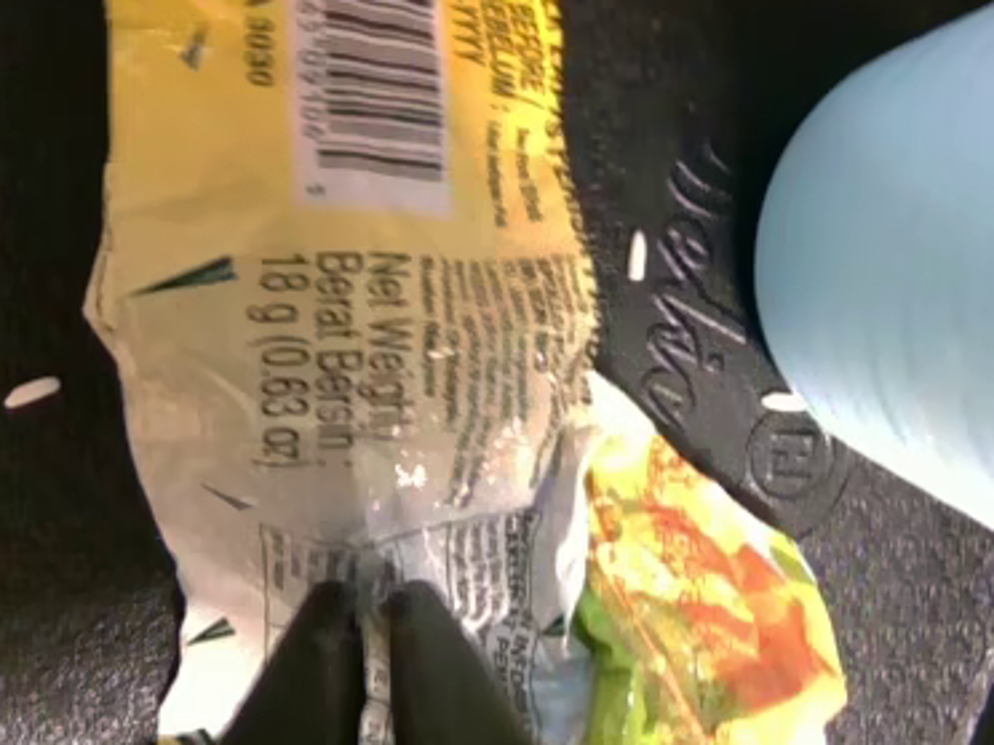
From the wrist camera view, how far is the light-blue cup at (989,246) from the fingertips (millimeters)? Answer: about 71 mm
